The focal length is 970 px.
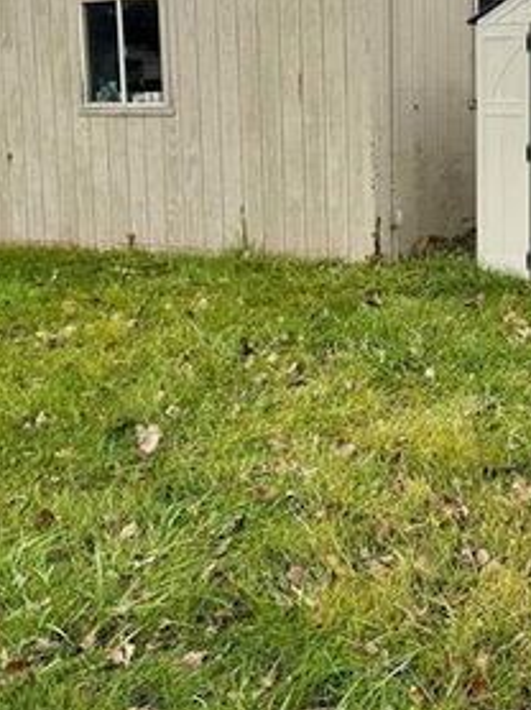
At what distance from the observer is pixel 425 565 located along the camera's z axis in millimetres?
3109

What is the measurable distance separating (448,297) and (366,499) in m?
2.98

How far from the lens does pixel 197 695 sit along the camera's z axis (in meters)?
2.68

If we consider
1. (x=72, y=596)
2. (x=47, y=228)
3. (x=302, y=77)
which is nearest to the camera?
(x=72, y=596)

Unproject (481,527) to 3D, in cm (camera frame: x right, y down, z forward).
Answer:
(72, 57, 331)

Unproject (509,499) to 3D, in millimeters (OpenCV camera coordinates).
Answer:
(861, 504, 3460)

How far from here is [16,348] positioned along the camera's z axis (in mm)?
5679

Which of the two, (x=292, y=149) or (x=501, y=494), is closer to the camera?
(x=501, y=494)

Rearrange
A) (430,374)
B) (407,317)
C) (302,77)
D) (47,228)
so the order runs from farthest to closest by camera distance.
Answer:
(47,228), (302,77), (407,317), (430,374)

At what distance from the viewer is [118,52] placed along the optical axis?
27.5 ft

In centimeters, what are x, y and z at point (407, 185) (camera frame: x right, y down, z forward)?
(112, -135, 759)

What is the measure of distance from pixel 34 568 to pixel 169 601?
522mm

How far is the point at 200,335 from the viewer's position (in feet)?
18.5

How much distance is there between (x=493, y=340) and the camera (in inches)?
205

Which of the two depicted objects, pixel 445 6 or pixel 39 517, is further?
pixel 445 6

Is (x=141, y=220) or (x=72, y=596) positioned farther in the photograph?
(x=141, y=220)

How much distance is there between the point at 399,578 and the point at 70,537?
1.15 metres

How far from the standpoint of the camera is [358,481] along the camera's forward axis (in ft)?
12.2

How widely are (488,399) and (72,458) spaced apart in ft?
5.86

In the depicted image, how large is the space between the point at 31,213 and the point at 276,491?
245 inches

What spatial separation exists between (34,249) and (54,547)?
588 cm

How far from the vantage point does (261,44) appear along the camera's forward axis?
24.8ft

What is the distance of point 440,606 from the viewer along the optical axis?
9.53 feet
